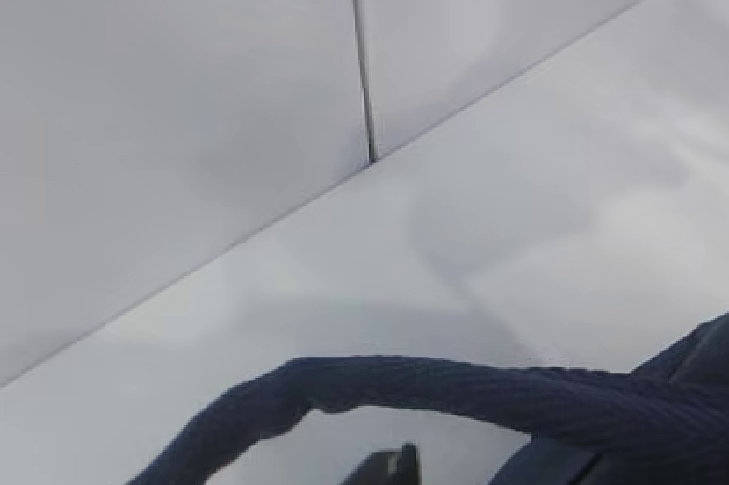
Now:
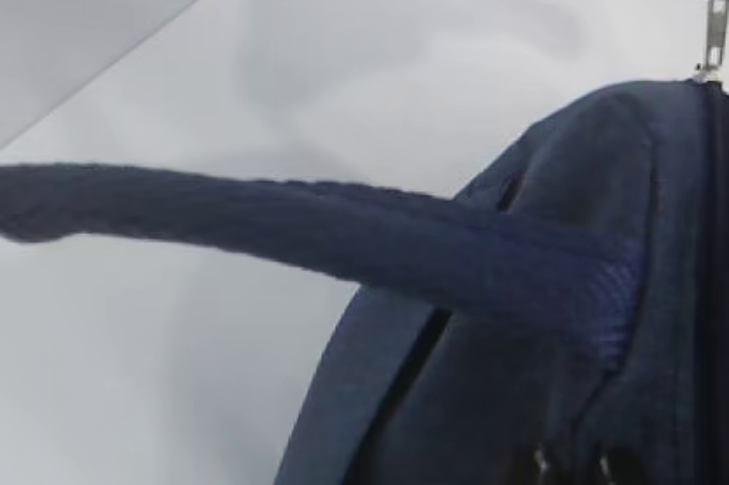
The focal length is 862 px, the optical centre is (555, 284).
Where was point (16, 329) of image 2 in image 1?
[147, 463]
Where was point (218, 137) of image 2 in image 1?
[358, 299]
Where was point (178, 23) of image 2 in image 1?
[337, 192]
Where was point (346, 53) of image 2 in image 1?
[484, 233]
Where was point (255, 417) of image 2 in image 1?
out of view
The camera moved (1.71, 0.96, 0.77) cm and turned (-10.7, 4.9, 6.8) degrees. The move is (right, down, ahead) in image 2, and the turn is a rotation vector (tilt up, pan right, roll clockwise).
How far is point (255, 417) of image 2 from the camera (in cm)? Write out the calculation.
Same point in image 1: out of view, so can't triangulate
Depth ≈ 29.5 cm
